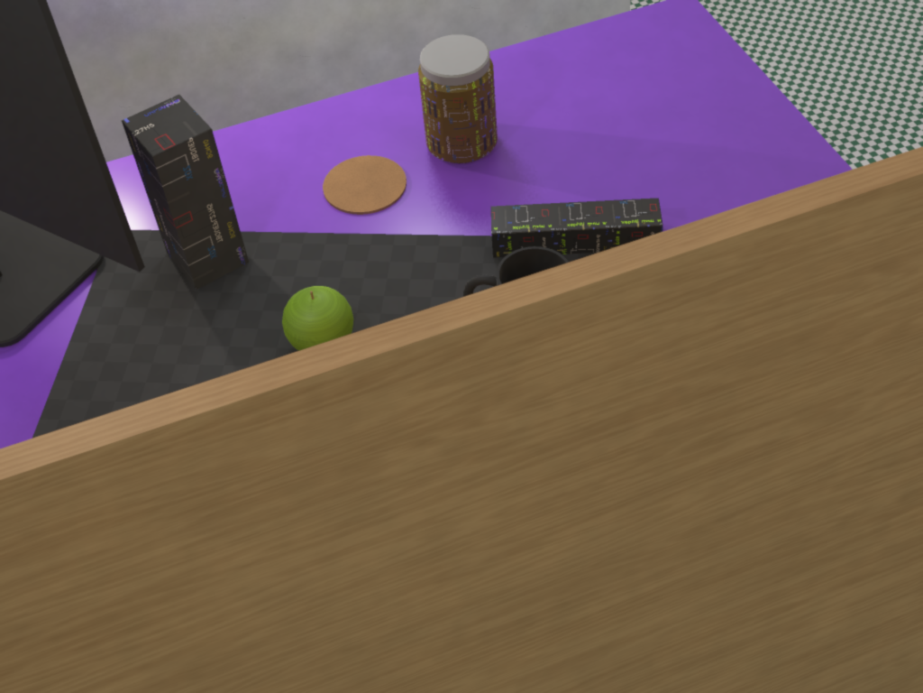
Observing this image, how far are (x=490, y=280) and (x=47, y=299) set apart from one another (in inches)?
19.74

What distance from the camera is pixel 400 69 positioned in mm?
1848

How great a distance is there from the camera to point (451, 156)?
1477 mm

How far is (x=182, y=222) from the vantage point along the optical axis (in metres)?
1.311

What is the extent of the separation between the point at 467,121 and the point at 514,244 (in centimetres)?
16.9

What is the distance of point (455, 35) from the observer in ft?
4.724

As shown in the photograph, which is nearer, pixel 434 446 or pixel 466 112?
pixel 434 446

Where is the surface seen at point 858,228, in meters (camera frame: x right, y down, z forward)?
(0.237, -0.070, 0.748)

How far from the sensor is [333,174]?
1.487 m

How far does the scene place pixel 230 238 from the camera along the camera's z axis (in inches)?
53.75

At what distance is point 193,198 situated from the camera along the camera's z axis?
51.19 inches

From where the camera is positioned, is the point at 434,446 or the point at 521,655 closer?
the point at 434,446

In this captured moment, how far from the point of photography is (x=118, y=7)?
63.56 inches

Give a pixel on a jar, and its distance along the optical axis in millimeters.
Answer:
(458, 98), 1410 millimeters

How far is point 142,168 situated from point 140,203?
0.610 ft

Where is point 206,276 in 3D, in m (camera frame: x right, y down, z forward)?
(-0.281, -0.077, 1.379)

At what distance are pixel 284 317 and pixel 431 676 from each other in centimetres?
45.7

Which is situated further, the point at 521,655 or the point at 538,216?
the point at 538,216
